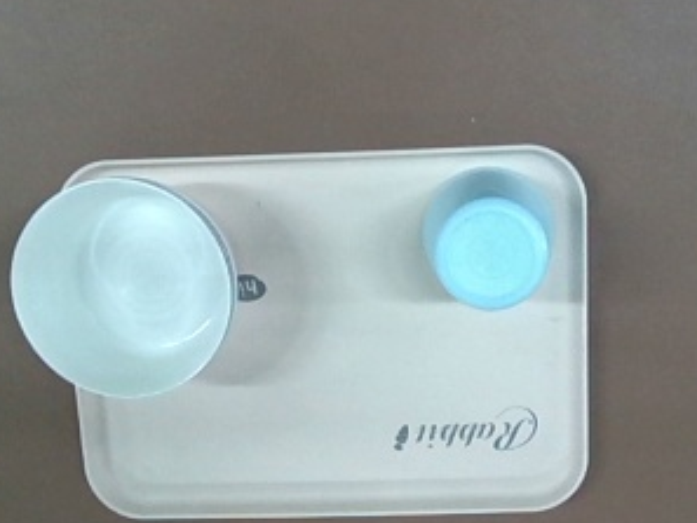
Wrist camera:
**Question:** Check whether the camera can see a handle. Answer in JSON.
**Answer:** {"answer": false}

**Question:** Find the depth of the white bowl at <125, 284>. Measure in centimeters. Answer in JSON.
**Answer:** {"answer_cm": 53.4}

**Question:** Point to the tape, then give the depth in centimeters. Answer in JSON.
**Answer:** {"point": null, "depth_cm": null}

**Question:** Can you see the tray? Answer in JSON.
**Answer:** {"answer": true}

